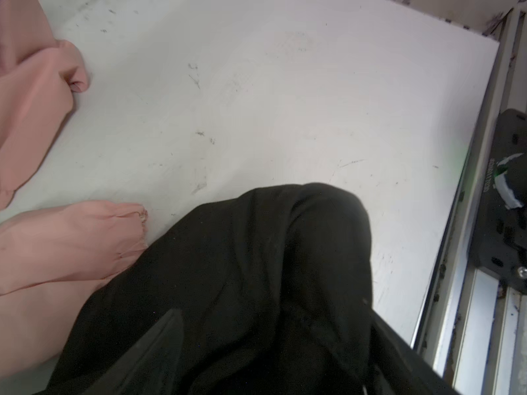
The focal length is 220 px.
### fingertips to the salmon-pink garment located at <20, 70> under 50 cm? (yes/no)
Yes.

